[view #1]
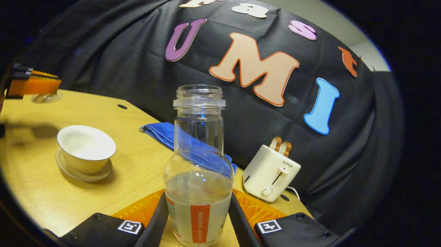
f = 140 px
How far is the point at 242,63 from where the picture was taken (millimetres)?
604 millimeters.
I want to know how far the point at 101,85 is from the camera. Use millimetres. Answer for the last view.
609 millimeters.
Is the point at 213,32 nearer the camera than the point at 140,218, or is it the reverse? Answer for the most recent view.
The point at 140,218.
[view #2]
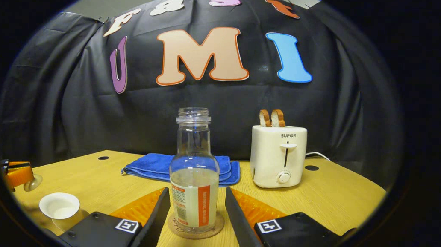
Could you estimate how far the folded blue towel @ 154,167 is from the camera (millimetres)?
388 millimeters.
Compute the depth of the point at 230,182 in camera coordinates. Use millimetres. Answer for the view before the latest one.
102 millimeters.
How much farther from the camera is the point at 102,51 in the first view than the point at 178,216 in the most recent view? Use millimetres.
380 millimeters.
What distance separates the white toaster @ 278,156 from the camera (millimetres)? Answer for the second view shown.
289 millimeters.
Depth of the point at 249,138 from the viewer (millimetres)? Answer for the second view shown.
551 millimeters.
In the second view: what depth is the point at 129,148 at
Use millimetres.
579 millimeters.
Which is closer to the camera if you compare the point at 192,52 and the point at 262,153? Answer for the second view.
The point at 262,153.
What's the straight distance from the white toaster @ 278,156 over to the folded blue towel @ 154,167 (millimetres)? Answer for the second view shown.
371 millimeters.
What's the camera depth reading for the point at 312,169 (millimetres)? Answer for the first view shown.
563 millimeters.
